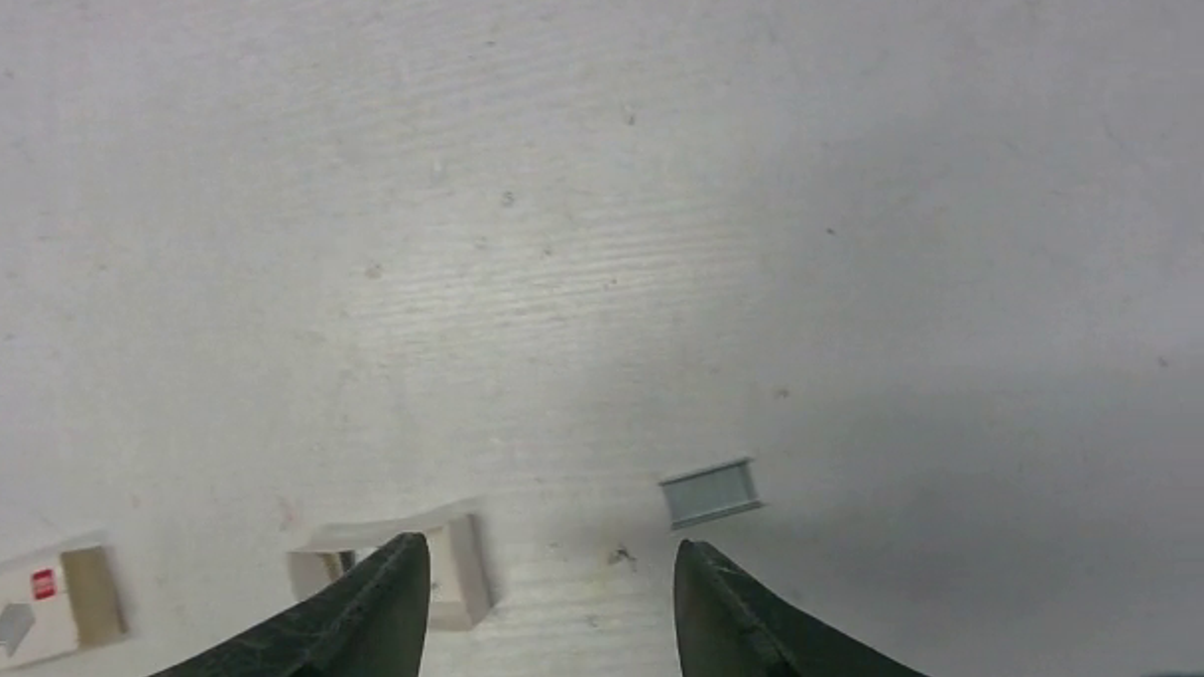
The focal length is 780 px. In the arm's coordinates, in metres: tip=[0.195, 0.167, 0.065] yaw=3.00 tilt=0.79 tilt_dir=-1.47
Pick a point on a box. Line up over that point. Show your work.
Box: pixel (50, 606)
Spot straight below the gripper: (610, 500)
Error right in the image ≈ -0.168 m
Error up in the image ≈ -0.037 m
Image right, in the arm's axes = (cos(yaw), sin(yaw)) = (cos(3.00), sin(3.00)) = (-0.990, 0.141)
Image up, in the arm's axes = (-sin(yaw), cos(yaw)) = (-0.141, -0.990)
Move = error right · image right + error up · image up = -0.168 · (-0.990, 0.141) + (-0.037) · (-0.141, -0.990) = (0.172, 0.013) m
Target = tip + move = (0.195, 0.167) + (0.172, 0.013) = (0.367, 0.180) m
Distance to move = √(0.172² + 0.013²) = 0.172 m
Lined up before the move (within 0.02 m)? 0.172 ≥ 0.02, so no
